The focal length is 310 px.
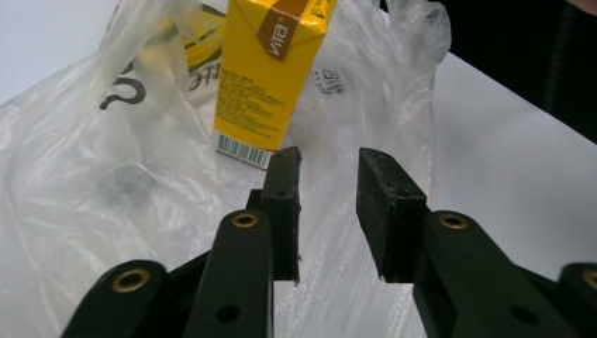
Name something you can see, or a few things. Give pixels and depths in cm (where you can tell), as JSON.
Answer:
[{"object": "clear plastic bag", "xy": [90, 175]}, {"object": "yellow juice carton", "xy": [272, 69], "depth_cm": 13.7}]

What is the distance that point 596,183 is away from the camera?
0.965ft

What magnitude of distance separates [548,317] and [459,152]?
0.799 feet

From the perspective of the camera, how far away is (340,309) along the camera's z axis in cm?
17.2

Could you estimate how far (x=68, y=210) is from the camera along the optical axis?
6.23 inches

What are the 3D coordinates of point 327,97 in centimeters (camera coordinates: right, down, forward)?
(2.3, -5.6, 24.1)

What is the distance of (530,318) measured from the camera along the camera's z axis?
0.157 ft

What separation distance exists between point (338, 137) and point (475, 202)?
0.122 m

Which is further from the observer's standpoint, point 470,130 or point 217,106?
point 470,130

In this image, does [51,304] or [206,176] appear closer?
[51,304]

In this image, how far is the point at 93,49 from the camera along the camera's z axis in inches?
8.49

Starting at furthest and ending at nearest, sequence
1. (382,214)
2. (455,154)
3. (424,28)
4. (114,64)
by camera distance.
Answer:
(455,154), (424,28), (114,64), (382,214)

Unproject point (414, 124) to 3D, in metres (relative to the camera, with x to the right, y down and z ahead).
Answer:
(0.100, -0.039, 0.264)

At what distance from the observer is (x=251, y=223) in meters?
0.072

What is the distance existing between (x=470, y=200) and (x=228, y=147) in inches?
7.53

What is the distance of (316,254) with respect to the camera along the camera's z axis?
183mm

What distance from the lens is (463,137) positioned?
0.277 meters

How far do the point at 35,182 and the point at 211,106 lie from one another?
110 mm
